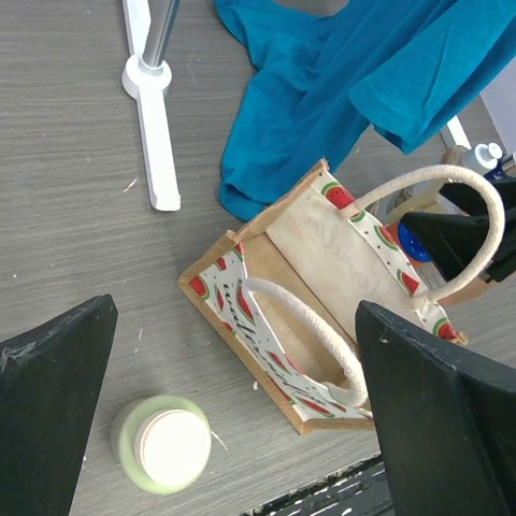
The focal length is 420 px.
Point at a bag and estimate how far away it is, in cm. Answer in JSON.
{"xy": [289, 332], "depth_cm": 49.5}
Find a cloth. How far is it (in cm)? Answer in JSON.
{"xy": [397, 65], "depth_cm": 31.8}
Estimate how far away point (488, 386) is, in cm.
7.4
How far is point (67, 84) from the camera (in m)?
0.504
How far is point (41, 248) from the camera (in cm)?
43.6
